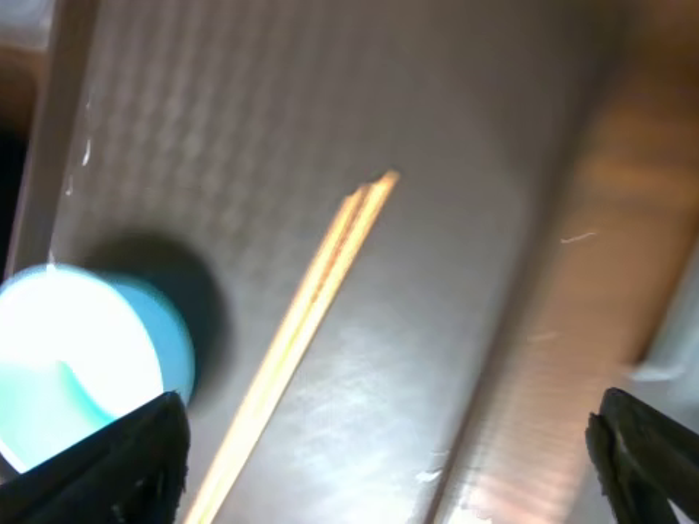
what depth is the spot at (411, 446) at 25.7 centimeters
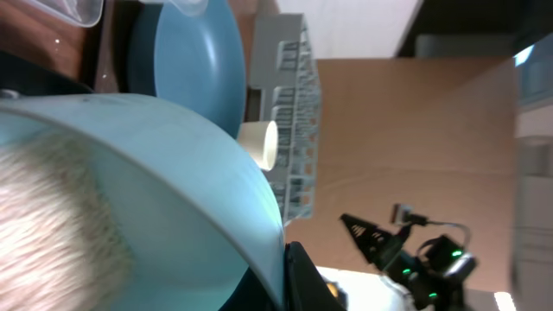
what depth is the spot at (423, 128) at 101.2 centimeters
